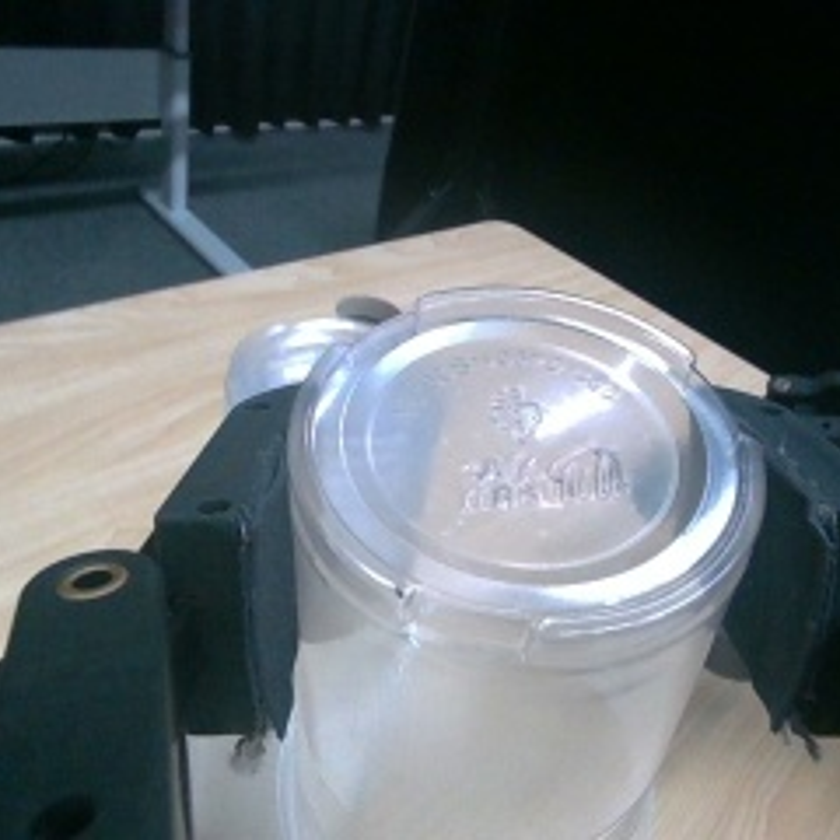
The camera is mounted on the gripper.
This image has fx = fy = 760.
What's the actual width across the lid near (x=526, y=449)?
About 0.052 m across.
How far back from the lens is the lid near (x=526, y=449)?
The depth is 0.091 m.
